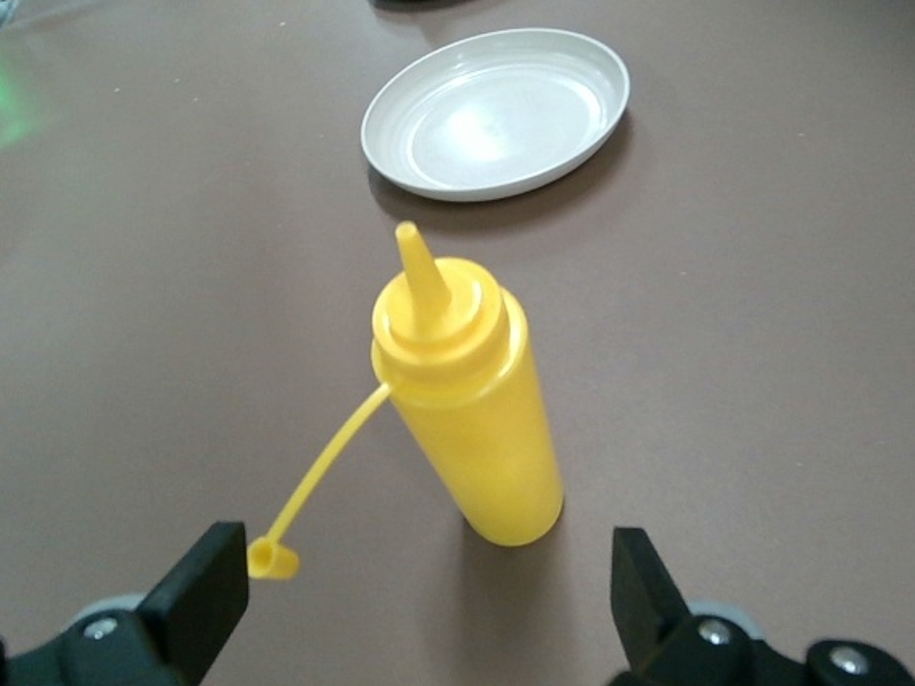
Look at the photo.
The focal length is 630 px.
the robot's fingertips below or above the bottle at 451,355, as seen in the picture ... below
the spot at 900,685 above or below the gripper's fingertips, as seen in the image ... below
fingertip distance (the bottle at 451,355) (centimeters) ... 5
